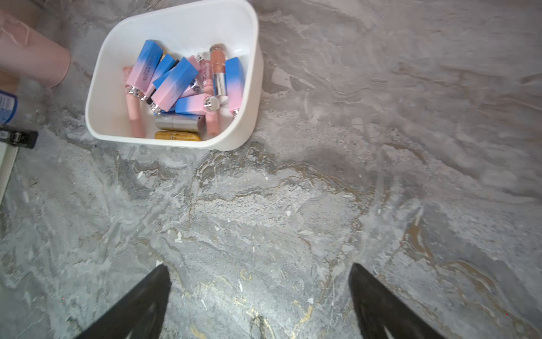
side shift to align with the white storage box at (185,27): left: 10.9 centimetres
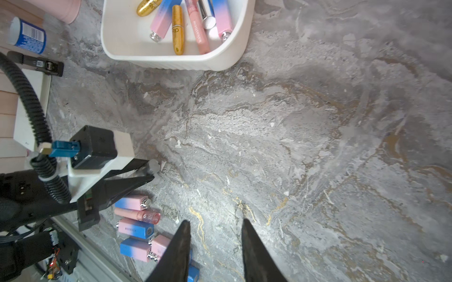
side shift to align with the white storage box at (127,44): left: 16.4 centimetres
